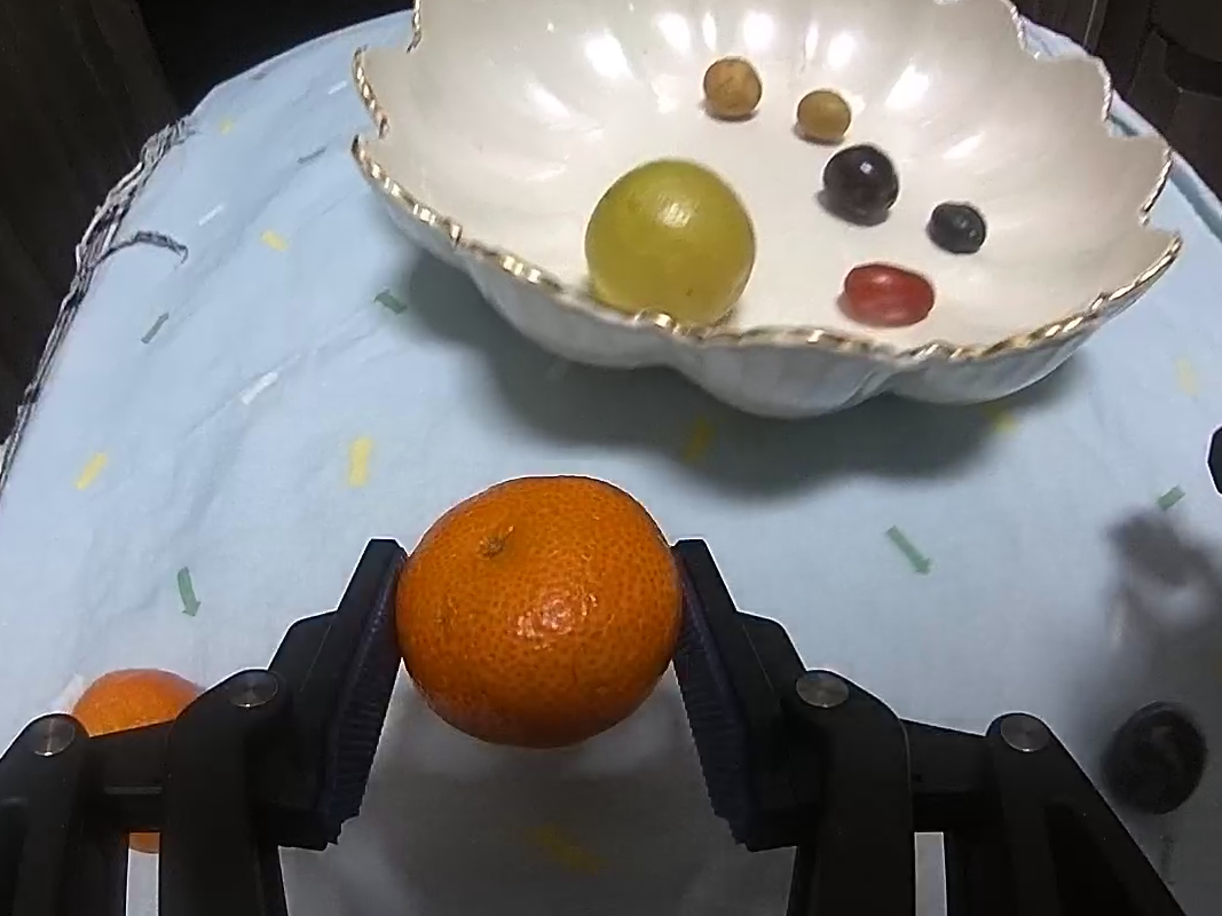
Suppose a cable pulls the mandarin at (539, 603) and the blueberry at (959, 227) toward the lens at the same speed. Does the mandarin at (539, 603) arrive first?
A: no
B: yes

B

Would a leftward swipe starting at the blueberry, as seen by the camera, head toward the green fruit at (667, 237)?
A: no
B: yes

B

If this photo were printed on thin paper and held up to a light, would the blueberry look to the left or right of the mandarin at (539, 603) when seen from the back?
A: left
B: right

A

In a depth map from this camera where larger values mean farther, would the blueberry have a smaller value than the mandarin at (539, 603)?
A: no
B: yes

A

